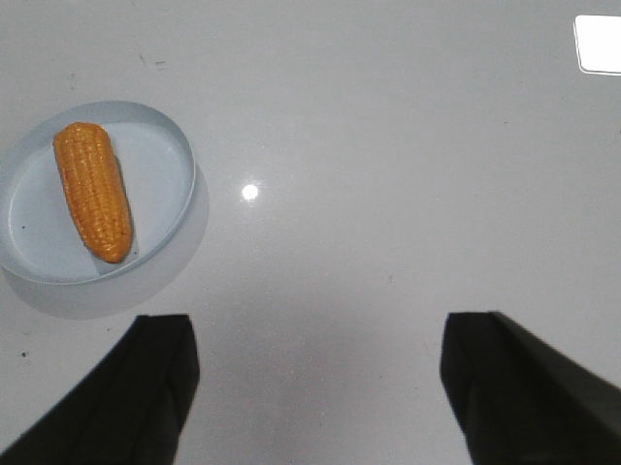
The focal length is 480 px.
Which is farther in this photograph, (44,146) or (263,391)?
(44,146)

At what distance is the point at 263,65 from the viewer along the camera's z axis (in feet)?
1.612

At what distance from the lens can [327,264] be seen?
0.389m

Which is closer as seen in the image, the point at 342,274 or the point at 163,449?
the point at 163,449

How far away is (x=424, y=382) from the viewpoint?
1.130 ft

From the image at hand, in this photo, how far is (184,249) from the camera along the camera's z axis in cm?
40.2

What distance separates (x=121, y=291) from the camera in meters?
0.389

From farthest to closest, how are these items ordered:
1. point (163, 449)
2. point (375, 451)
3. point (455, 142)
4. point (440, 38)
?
point (440, 38), point (455, 142), point (375, 451), point (163, 449)

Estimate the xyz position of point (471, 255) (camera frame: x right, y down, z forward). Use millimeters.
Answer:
(132, 27, 385)

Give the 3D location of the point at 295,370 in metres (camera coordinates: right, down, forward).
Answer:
(-0.009, 0.110, 0.353)

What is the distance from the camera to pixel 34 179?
440 mm

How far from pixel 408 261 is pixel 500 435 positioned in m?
0.309

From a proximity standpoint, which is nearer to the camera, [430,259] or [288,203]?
[430,259]

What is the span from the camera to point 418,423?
0.333m

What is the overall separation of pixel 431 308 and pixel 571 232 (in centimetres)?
13.3

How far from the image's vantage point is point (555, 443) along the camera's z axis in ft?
0.246

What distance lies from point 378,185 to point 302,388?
18.2cm

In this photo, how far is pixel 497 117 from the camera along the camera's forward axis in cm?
44.4

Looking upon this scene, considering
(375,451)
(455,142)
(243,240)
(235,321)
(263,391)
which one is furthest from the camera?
(455,142)

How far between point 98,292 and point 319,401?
198 mm

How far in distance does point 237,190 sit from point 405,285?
0.167m

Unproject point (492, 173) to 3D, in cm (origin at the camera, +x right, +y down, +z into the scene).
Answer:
(16.1, -4.1, 41.8)

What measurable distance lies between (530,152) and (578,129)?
5.3 cm
